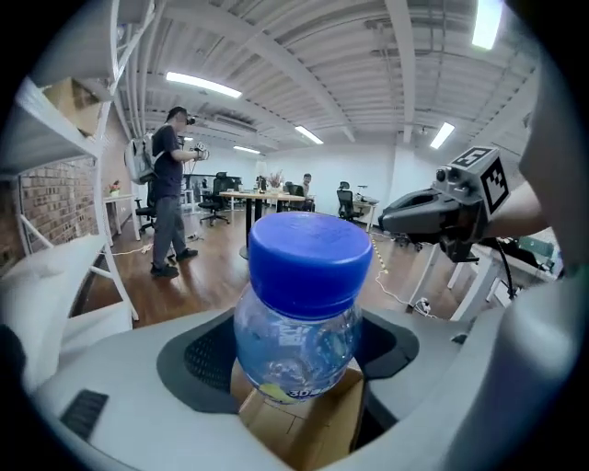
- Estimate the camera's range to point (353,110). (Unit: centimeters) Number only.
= 264.0
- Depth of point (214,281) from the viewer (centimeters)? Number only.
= 112.2
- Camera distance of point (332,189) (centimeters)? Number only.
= 449.1
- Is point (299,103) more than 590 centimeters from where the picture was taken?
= no
